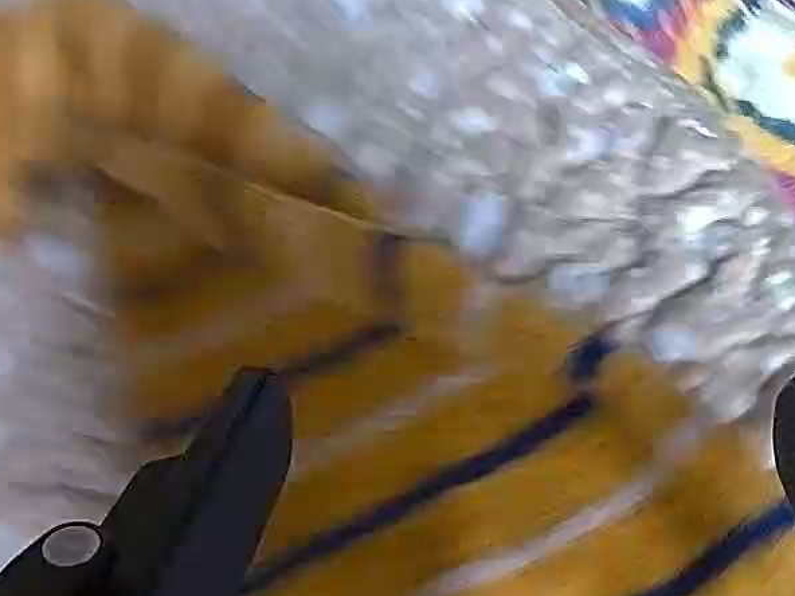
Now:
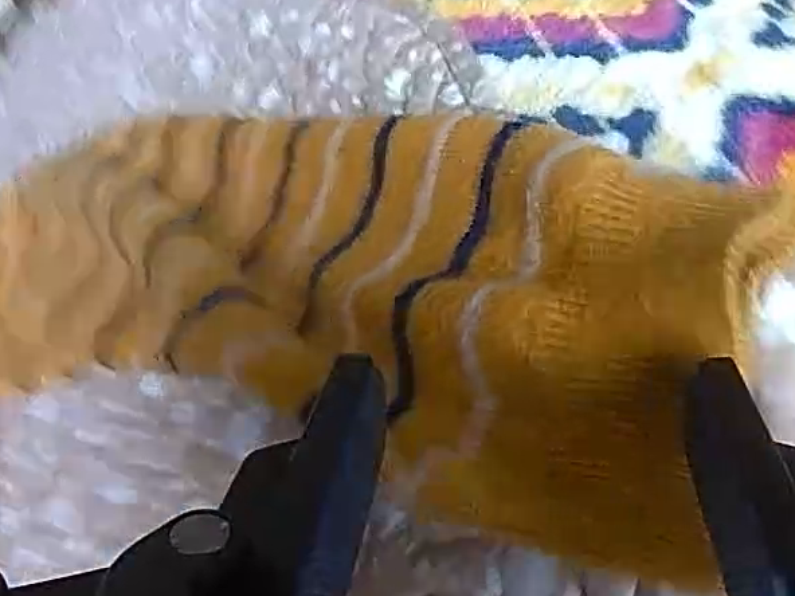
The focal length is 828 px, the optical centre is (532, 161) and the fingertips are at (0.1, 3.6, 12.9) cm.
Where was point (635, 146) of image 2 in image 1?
out of view
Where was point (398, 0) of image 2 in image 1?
[686, 91]
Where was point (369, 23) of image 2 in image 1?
[653, 106]
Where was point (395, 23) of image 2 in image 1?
[695, 131]
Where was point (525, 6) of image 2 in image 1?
out of view
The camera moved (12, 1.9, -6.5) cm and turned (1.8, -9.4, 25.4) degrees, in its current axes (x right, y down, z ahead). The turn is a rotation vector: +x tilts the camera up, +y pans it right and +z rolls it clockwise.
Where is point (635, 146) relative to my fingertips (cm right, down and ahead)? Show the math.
Same point in image 1: out of view, so can't triangulate
Depth ≈ 19.2 cm
Right of the camera = (x - centre x) * depth / focal length = (635 - 532) * 19.2 / 828 = 2.4 cm
Down from the camera = (y - centre y) * depth / focal length = (146 - 161) * 19.2 / 828 = -0.3 cm
From the fingertips = (right, down, depth) - fingertips = (2.4, -0.3, 19.2) - (0.1, 3.6, 12.9) = (2.3, -3.9, 6.3) cm
Between the fingers? no
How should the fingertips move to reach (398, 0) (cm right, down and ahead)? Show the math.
Same point in image 1: (686, 91)
Lens distortion: small
Corrected for the turn = (686, 91) rotated by (-1.8, 9.4, -25.4) degrees = (785, 22)
Shift in x = 785 - 398 = 387 px
Pixels from centre = 785 - 532 = 253 px
Depth = (focal length * move right - pixels from centre * move ahead) / shift = (828 * 12 - 253 * (-6.5)) / 387 = (9936 - (-1644.5)) / 387 = 11580.5 / 387 = 29.9 cm
Right of the camera ≈ -5.0 cm
Down from the camera ≈ -6.0 cm
From the fingertips = (right, down, depth) - fingertips = (-5.0, -6.0, 29.9) - (0.1, 3.6, 12.9) = (-5.1, -9.6, 17.0) cm
Between the fingers? no
